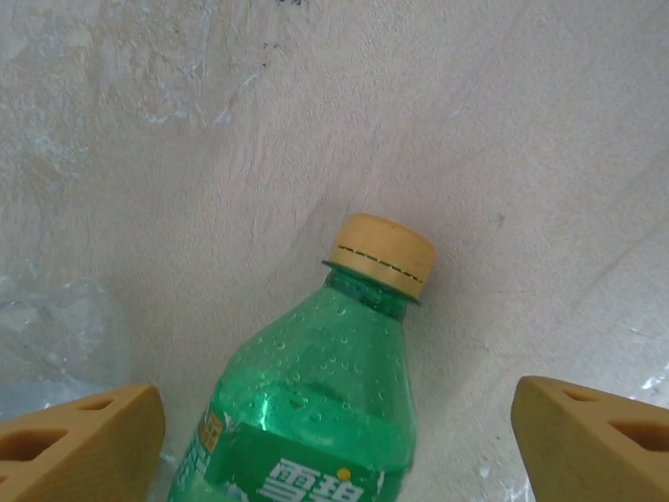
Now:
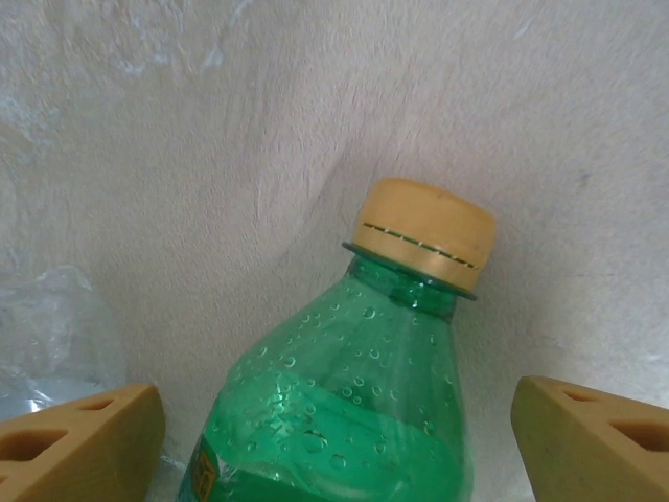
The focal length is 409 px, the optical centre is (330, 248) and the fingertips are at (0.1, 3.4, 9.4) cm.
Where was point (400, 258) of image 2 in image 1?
[365, 271]
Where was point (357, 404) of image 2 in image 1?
[331, 375]
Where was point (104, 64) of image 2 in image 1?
[131, 114]
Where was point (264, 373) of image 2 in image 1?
[261, 354]
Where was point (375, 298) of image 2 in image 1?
[346, 300]
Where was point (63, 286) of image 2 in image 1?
[87, 292]
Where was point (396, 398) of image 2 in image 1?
[359, 372]
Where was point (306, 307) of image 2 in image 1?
[293, 309]
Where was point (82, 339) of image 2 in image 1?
[102, 337]
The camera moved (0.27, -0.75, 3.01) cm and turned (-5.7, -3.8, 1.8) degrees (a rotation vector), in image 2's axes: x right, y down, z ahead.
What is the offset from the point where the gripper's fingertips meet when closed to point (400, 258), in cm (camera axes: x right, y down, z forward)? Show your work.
Same point in image 1: (365, 271)
Lens distortion: small
Without the rotation = (365, 271) rotated by (5.7, 3.8, -1.8) degrees = (393, 229)
Disparity in y = 229 - 258 = -29 px
Pixels from centre = 229 - 248 = -19 px
Depth = (focal length * move down - pixels from centre * move ahead) / disparity = (409 * (-0.75) - (-19) * 3.01) / (-29) = (-306.75 - (-57.19)) / (-29) = -249.56 / (-29) = 8.6 cm
Right of the camera = (x - centre x) * depth / focal length = (400 - 330) * 8.6 / 409 = 1.5 cm
Down from the camera = (y - centre y) * depth / focal length = (258 - 248) * 8.6 / 409 = 0.2 cm
From the fingertips = (right, down, depth) - fingertips = (1.5, 0.2, 8.6) - (0.1, 3.4, 9.4) = (1.4, -3.2, -0.8) cm
Would the fingertips close on that exact spot? no
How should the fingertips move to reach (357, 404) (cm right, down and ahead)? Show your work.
Same point in image 1: (331, 375)
Lens distortion: small
Without the rotation = (331, 375) rotated by (5.7, 3.8, -1.8) degrees = (361, 331)
Disparity in y = 331 - 404 = -73 px
Pixels from centre = 331 - 248 = 83 px
Depth = (focal length * move down - pixels from centre * move ahead) / disparity = (409 * (-0.75) - 83 * 3.01) / (-73) = (-306.75 - 249.83) / (-73) = -556.58 / (-73) = 7.6 cm
Right of the camera = (x - centre x) * depth / focal length = (357 - 330) * 7.6 / 409 = 0.5 cm
Down from the camera = (y - centre y) * depth / focal length = (404 - 248) * 7.6 / 409 = 2.9 cm
From the fingertips = (right, down, depth) - fingertips = (0.5, 2.9, 7.6) - (0.1, 3.4, 9.4) = (0.4, -0.5, -1.8) cm
Would the fingertips close on that exact spot? maybe
